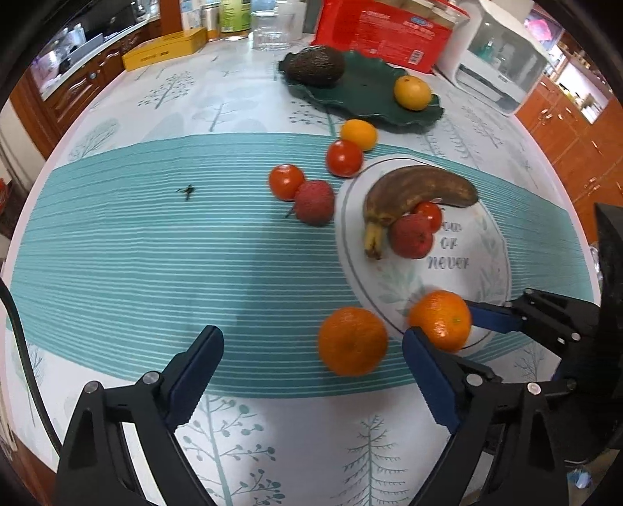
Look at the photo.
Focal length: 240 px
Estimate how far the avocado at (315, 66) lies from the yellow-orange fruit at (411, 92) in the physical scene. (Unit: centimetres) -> Approx. 12.7 cm
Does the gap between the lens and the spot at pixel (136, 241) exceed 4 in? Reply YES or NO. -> YES
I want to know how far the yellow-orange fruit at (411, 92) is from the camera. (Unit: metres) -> Approx. 0.231 m
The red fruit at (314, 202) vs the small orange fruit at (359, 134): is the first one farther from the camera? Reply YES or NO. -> NO
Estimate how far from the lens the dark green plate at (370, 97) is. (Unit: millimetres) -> Approx. 256 mm
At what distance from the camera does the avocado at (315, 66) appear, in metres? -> Approx. 0.217 m
